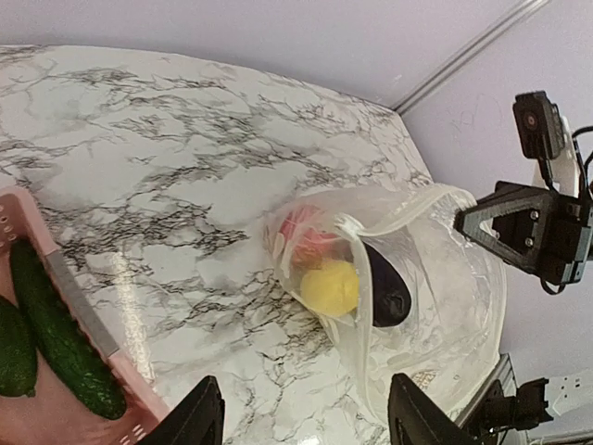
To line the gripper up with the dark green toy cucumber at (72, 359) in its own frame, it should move 0.172 metres left and 0.074 metres down.
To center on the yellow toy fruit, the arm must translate right.
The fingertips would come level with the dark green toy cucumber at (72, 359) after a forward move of 0.056 metres.
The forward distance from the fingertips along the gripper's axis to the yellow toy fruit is 0.207 metres.
